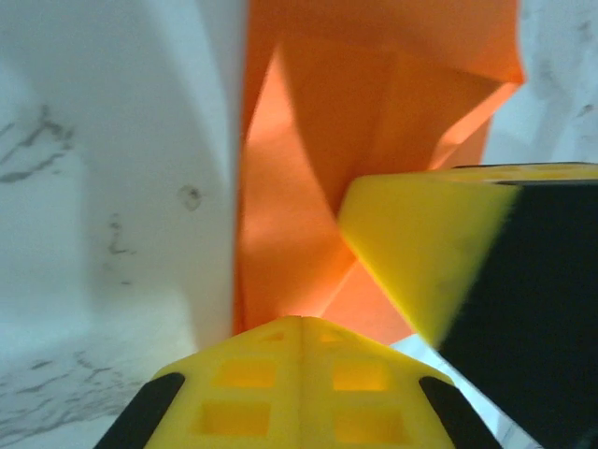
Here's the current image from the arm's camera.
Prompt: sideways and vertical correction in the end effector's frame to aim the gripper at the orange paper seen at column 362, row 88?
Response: right by 1.4 centimeters; up by 5.8 centimeters

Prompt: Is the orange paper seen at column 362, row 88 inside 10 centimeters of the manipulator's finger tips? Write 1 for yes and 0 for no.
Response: 1

